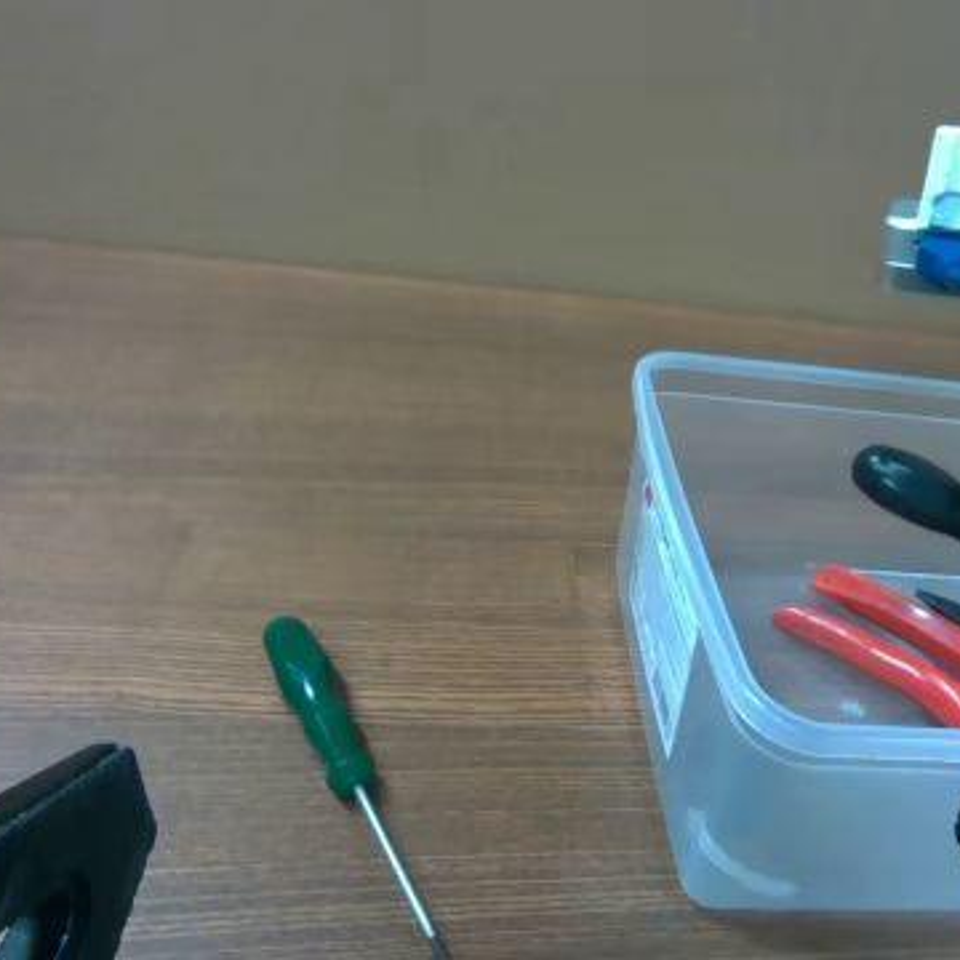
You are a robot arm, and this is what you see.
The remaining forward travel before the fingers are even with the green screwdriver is one hundred fifty-nine millimetres.
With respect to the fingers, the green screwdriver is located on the left.
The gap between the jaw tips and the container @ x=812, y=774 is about one hundred thirty-four millimetres.
